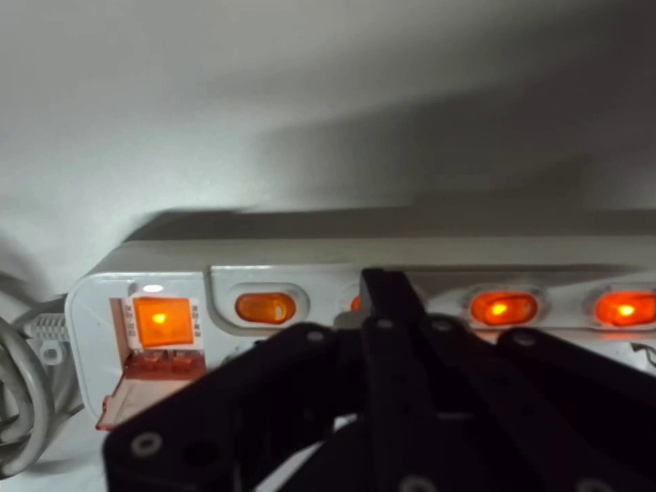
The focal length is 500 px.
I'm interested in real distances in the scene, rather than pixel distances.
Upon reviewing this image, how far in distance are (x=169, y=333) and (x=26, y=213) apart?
0.087 meters

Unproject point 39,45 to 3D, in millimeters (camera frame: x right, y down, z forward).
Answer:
(-110, -76, 185)

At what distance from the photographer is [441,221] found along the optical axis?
0.209 metres

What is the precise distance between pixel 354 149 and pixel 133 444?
143mm

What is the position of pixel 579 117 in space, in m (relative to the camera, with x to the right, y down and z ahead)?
(0.094, -0.048, 0.195)

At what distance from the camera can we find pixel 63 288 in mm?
222

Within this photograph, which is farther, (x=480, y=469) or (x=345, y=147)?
(x=345, y=147)

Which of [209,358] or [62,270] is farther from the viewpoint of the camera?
[62,270]

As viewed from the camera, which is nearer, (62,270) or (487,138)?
(487,138)

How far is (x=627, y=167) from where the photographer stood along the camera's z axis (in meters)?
0.201

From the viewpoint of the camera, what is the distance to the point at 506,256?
181mm

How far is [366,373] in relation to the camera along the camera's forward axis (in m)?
0.103

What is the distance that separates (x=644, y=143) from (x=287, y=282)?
0.475 feet

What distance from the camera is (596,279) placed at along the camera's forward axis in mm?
176

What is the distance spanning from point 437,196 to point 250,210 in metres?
0.077

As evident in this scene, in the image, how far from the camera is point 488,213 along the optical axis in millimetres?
208

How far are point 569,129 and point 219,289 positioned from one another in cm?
14.4

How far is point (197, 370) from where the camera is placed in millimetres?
190

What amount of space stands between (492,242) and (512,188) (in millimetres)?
26

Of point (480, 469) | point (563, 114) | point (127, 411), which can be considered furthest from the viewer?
point (563, 114)

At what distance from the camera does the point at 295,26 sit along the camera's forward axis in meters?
0.183

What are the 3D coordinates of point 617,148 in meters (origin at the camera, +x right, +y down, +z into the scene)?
(0.110, -0.037, 0.199)

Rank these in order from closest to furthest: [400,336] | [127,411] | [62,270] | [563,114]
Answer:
[400,336], [127,411], [563,114], [62,270]
